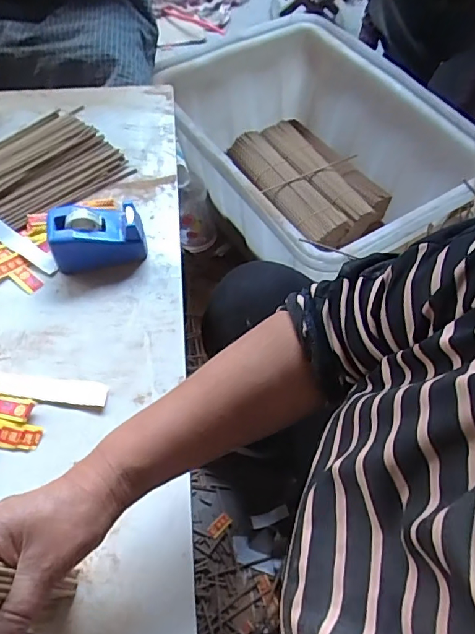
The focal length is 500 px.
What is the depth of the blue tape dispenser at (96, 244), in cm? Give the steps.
Edges: (47, 238), (145, 238)
True span ~ 10.9 cm
Apparent span = 145 - 47 = 98 px
Depth = focal length * true span / apparent span = 500 * 10.9 / 98 = 55.6 cm
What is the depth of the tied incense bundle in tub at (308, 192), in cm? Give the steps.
Edges: (247, 132), (366, 234)
True span ~ 33.7 cm
Apparent span = sqrt((366 - 247)**2 + (234 - 132)**2) = 157 px
Depth = focal length * true span / apparent span = 500 * 33.7 / 157 = 107.3 cm
